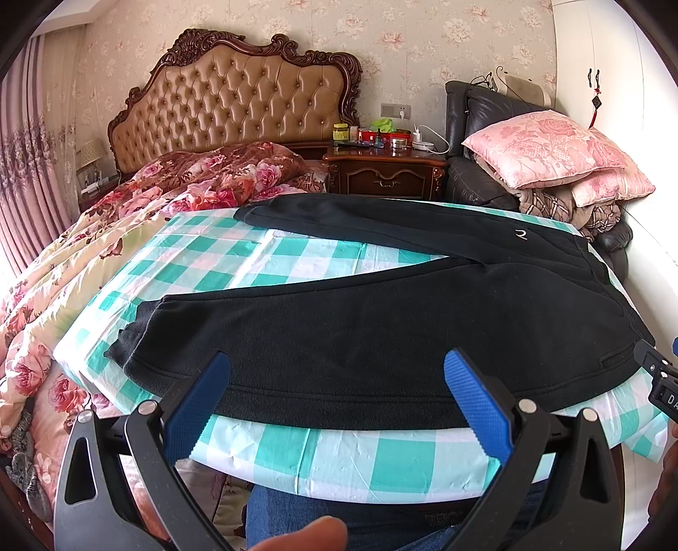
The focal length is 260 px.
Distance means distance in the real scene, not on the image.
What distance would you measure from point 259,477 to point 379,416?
13.8 cm

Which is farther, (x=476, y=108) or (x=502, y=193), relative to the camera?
(x=476, y=108)

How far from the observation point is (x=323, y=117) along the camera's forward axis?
127.8 cm

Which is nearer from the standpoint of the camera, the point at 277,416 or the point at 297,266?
the point at 277,416

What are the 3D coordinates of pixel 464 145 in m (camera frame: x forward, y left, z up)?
(1.013, -0.600, 0.635)

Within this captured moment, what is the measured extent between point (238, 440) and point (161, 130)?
6.734ft

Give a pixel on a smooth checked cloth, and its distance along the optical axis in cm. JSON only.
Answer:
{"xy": [339, 449], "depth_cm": 21.2}

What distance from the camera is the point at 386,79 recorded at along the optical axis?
115.4 cm

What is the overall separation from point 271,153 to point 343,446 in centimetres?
132.3

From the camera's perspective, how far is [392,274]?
15.33 inches

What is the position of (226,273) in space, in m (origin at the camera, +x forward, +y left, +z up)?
(0.449, 0.202, 0.013)

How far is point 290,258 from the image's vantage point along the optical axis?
463 mm

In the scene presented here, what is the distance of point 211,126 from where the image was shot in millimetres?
1358

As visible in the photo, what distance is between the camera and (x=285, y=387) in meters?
0.26

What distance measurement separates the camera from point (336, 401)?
0.810ft

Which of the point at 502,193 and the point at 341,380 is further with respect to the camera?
the point at 502,193

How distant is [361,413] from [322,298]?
0.562 feet

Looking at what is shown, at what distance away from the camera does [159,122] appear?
1.30 metres

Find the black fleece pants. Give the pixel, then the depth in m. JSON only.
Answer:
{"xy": [381, 321], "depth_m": 0.322}
